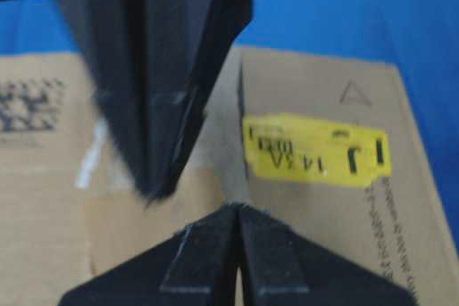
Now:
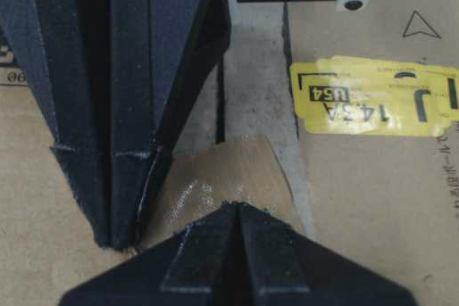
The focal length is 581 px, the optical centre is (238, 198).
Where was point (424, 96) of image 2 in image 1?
[356, 152]
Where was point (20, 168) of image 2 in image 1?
[1, 217]
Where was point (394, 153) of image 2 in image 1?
[326, 201]
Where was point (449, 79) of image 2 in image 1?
[377, 140]
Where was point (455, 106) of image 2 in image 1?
[381, 163]
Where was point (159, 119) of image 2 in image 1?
moved
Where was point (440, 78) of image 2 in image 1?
[370, 138]
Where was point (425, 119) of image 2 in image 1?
[355, 172]
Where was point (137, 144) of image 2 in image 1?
moved
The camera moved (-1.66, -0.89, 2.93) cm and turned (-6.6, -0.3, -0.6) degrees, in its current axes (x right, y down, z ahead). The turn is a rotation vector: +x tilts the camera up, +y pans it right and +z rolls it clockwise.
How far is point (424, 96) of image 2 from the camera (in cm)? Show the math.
Match in image 1: (356, 152)
Lens distortion: small
Without the rotation = (356, 152) rotated by (6.6, 0.3, 0.6) degrees = (362, 85)
Shift in x = 362 - 424 = -62 px
Pixels from centre = 362 - 238 = 124 px
Depth = (focal length × move right - pixels from centre × move ahead) / shift = (581 × (-1.66) - 124 × 2.93) / (-62) = (-964.46 - 363.32) / (-62) = -1327.78 / (-62) = 21.4 cm
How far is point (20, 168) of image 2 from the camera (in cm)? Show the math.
Match in image 1: (1, 217)
Lens distortion: small
Without the rotation = (1, 217) rotated by (6.6, 0.3, 0.6) degrees = (4, 148)
Shift in y = 148 - 168 = -20 px
Pixels from centre = 148 - 198 = -50 px
Depth = (focal length × move down - pixels from centre × move ahead) / shift = (581 × (-0.89) - (-50) × 2.93) / (-20) = (-517.09 - (-146.5)) / (-20) = -370.59 / (-20) = 18.5 cm
